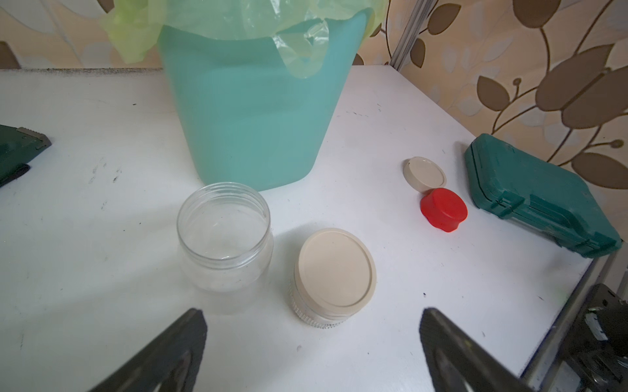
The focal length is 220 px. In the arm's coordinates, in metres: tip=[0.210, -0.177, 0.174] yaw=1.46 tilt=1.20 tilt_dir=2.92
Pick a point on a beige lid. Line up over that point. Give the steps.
Beige lid: pixel (334, 271)
Where the gripper would land: (271, 363)
Offset right in the image ≈ 0.044 m
Offset up in the image ≈ 0.061 m
Image right, in the arm's axes = (cos(yaw), sin(yaw)) = (cos(1.46), sin(1.46)) = (0.111, 0.994)
Image up, in the arm's axes = (-sin(yaw), cos(yaw)) = (-0.994, 0.111)
Move = offset right × image right + offset up × image up = 0.044 × (0.111, 0.994) + 0.061 × (-0.994, 0.111) = (-0.056, 0.051) m
New position = tip + move = (0.210, -0.177) + (-0.056, 0.051) = (0.154, -0.126) m
Distance to move = √((-0.056)² + 0.051²) = 0.076 m
Lined up before the move (within 0.02 m)? 0.076 ≥ 0.02, so no
